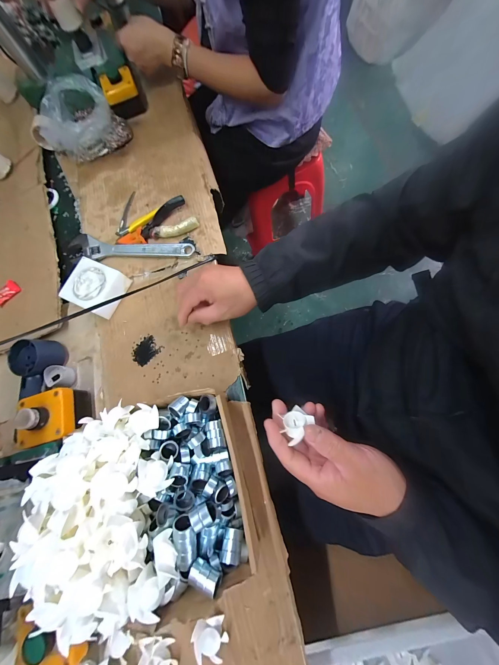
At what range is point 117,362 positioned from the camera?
40.9cm

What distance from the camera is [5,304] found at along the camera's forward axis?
440 millimetres

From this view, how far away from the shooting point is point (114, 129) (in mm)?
537

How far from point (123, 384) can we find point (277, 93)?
0.685 metres

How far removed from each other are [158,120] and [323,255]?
52.5 cm

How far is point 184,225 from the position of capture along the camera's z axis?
45.4 cm

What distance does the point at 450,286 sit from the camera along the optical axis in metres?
0.254

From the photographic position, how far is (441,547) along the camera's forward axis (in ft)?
0.753

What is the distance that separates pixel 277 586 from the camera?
12.14 inches

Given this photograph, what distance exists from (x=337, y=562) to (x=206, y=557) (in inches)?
15.76

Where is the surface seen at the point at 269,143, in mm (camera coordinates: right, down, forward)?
(54, -518, 672)

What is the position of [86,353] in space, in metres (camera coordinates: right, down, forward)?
(-0.276, 0.035, 0.415)

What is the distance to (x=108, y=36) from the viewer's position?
0.585 metres

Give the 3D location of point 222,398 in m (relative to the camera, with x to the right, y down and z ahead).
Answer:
(-0.042, 0.102, 0.378)

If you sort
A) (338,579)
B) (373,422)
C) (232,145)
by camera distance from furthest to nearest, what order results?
(232,145) → (338,579) → (373,422)

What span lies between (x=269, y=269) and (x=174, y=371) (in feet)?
0.722

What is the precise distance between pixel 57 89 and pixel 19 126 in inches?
5.94

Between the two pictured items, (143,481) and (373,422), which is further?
(373,422)

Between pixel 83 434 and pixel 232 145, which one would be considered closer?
pixel 83 434

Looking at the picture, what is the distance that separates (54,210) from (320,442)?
0.668 m

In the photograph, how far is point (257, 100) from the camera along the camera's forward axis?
0.563 m

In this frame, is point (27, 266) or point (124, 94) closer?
point (27, 266)

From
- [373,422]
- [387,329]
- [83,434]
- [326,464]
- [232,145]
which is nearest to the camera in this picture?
[326,464]
